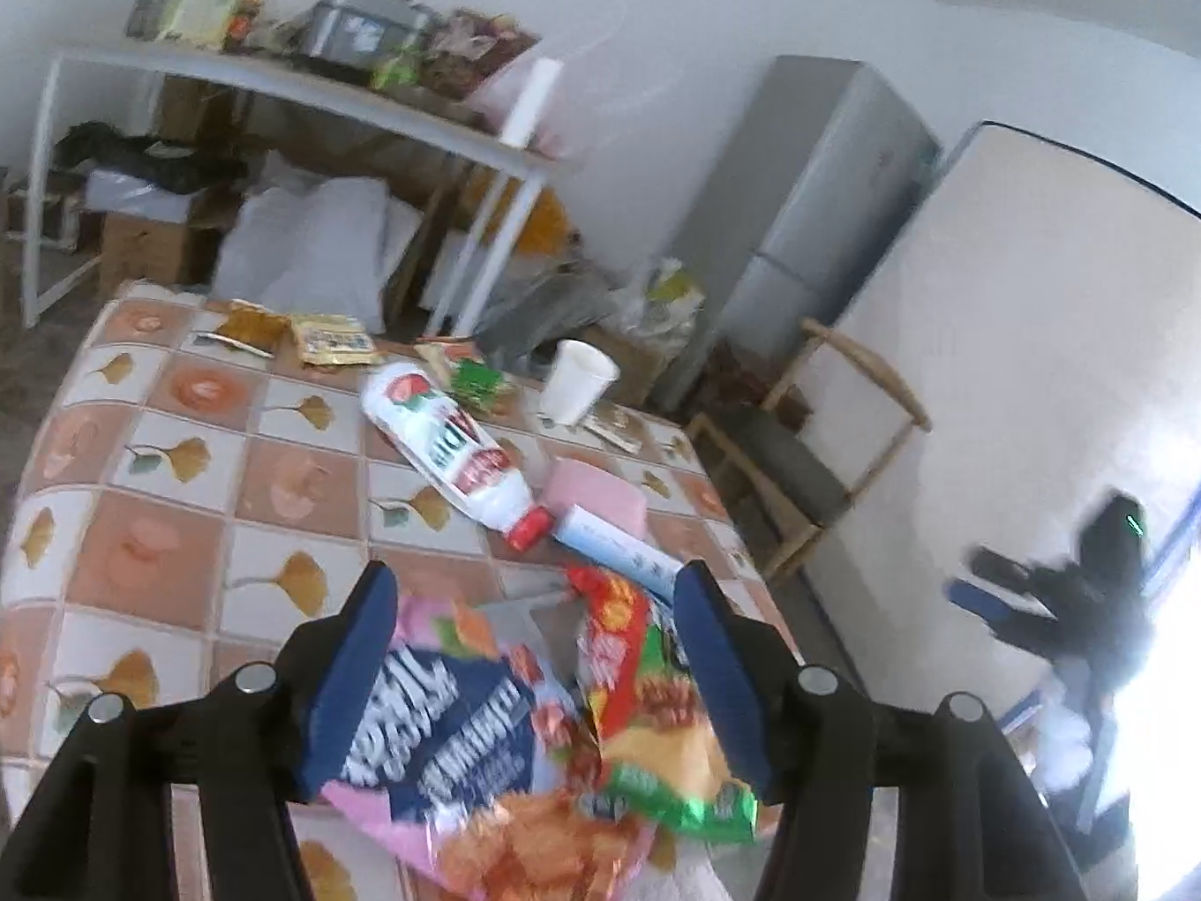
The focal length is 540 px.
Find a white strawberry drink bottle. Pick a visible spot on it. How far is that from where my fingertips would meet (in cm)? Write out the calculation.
Where the fingertips would meet: pixel (527, 581), depth ~ 13.1 cm
White strawberry drink bottle: pixel (418, 418), depth ~ 44.4 cm
Ahead = object depth - fingertip depth = 44.4 - 13.1 = 31.3 cm
Right of the fingertips ~ -9.1 cm
Down from the fingertips ~ -5.3 cm
Straight-line distance = sqrt(ahead**2 + right**2 + down**2) = sqrt(31.3**2 + (-9.1)**2 + (-5.3)**2) = 33.0 cm
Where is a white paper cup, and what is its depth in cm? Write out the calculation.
Position in the image: (580, 375)
Edges: (548, 419), (596, 349)
Size in the image = sqrt((596 - 548)**2 + (419 - 349)**2) = 85 px
True size ~ 10.4 cm
Distance from the camera = focal length * true size / size in the image = 540 * 10.4 / 85 = 66.1 cm
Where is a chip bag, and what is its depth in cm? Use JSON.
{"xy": [663, 761], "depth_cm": 27.3}
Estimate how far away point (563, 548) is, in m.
0.472
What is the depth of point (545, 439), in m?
0.617
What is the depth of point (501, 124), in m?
0.843
